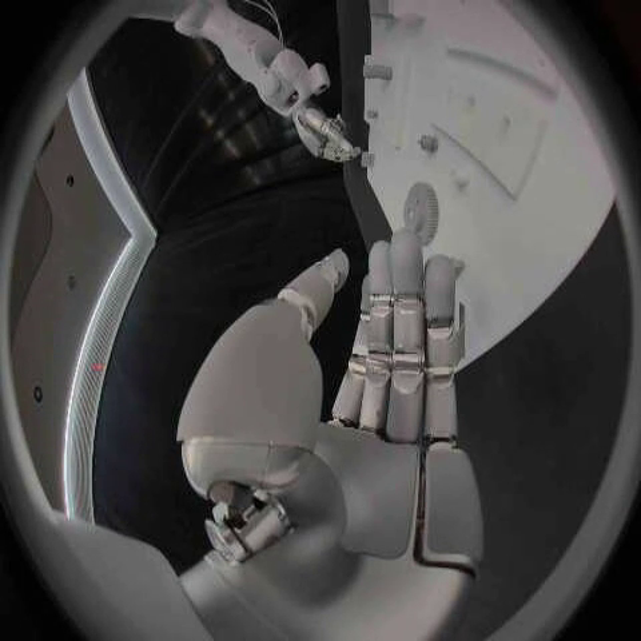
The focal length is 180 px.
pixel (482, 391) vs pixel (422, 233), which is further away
Pixel (422, 233).

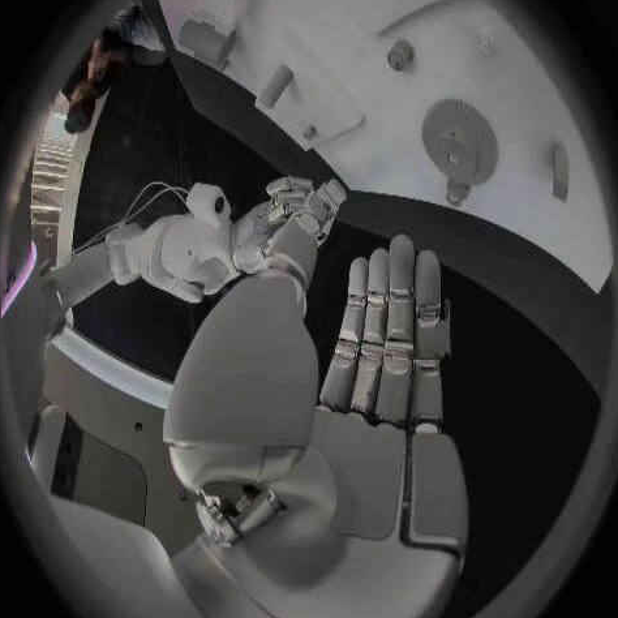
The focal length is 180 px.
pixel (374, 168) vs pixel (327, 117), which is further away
Pixel (374, 168).

